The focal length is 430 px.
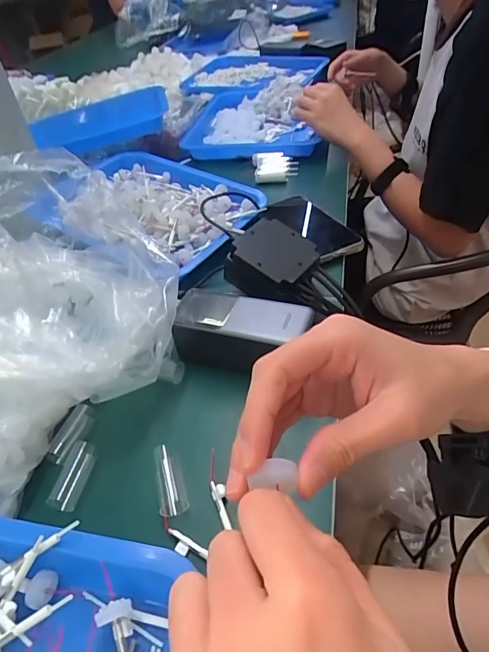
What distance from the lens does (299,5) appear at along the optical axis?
68.42 inches

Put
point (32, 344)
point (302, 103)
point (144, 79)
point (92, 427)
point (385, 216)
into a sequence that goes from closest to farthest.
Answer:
point (32, 344) → point (92, 427) → point (302, 103) → point (385, 216) → point (144, 79)

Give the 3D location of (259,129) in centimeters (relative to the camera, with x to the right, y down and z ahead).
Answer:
(2.9, -38.6, 83.6)

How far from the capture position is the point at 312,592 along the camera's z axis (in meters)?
0.114

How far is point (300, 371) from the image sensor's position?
182mm

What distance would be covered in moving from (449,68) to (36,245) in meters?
0.596

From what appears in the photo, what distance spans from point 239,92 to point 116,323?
0.811 m

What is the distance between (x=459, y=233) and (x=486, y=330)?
936 mm

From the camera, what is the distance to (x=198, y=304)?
16.08 inches

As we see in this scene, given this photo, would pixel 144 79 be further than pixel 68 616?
Yes

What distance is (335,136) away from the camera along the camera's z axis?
2.297 feet

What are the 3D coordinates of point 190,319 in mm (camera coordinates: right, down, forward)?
(-50, -6, 393)

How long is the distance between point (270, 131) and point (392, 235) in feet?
1.028

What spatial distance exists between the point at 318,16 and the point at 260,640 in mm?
1992

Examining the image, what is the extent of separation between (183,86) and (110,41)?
158.6 cm

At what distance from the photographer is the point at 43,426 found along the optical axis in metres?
0.349

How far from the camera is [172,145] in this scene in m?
0.792

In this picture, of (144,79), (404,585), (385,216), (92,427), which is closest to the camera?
(92,427)

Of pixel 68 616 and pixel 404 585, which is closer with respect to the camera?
pixel 68 616

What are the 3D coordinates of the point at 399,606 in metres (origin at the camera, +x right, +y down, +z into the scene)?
(0.145, 0.264, 0.401)

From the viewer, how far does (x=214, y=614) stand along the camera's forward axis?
0.123 meters

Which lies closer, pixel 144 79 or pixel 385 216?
pixel 385 216

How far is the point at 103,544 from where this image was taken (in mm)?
271
